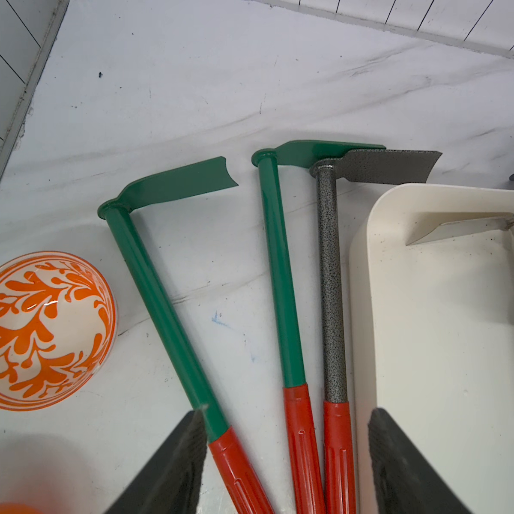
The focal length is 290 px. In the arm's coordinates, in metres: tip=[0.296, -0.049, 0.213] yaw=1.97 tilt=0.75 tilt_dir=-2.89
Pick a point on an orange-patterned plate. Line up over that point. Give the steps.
Orange-patterned plate: pixel (37, 324)
Spot straight below the gripper: (246, 370)
Offset right in the image ≈ -0.189 m
Offset up in the image ≈ 0.039 m
Image right, in the arm's axes = (cos(yaw), sin(yaw)) = (cos(1.97), sin(1.97)) = (-0.389, 0.921)
Image up, in the arm's axes = (-sin(yaw), cos(yaw)) = (-0.921, -0.389)
Move = offset right × image right + offset up × image up = -0.189 × (-0.389, 0.921) + 0.039 × (-0.921, -0.389) = (0.038, -0.189) m
Target = tip + move = (0.296, -0.049) + (0.038, -0.189) = (0.334, -0.238) m
Length of the move = √(0.038² + (-0.189)²) = 0.193 m
Lined up to begin with (within 0.02 m)? 0.193 ≥ 0.02, so no
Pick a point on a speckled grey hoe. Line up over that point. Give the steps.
Speckled grey hoe: pixel (379, 166)
Spot straight below the gripper: (246, 370)
Offset right in the image ≈ 0.137 m
Offset up in the image ≈ 0.196 m
Image right, in the arm's axes = (cos(yaw), sin(yaw)) = (cos(1.97), sin(1.97)) = (-0.389, 0.921)
Image up, in the arm's axes = (-sin(yaw), cos(yaw)) = (-0.921, -0.389)
Move = offset right × image right + offset up × image up = 0.137 × (-0.389, 0.921) + 0.196 × (-0.921, -0.389) = (-0.234, 0.050) m
Target = tip + move = (0.296, -0.049) + (-0.234, 0.050) = (0.062, 0.001) m
Length of the move = √((-0.234)² + 0.050²) = 0.239 m
Lined up to begin with (within 0.02 m)? 0.239 ≥ 0.02, so no
